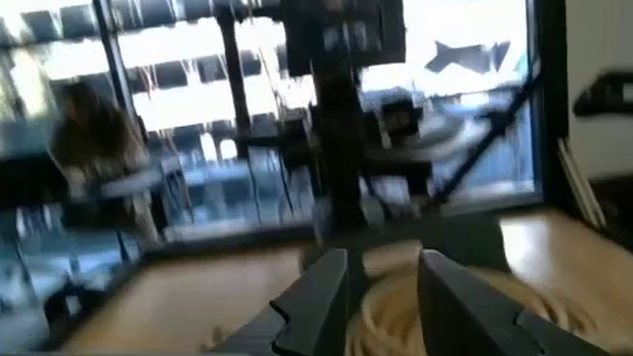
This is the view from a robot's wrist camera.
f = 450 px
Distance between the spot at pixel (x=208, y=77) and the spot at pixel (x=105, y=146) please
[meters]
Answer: 0.832 meters.
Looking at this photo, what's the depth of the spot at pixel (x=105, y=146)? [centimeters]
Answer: 253.8 centimeters.
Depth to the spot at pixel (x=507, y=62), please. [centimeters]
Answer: 281.5 centimeters.
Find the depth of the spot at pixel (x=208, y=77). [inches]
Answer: 119.3 inches.
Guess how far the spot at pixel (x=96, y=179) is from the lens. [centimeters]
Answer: 236.0 centimeters.
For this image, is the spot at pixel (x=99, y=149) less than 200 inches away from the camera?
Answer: Yes.
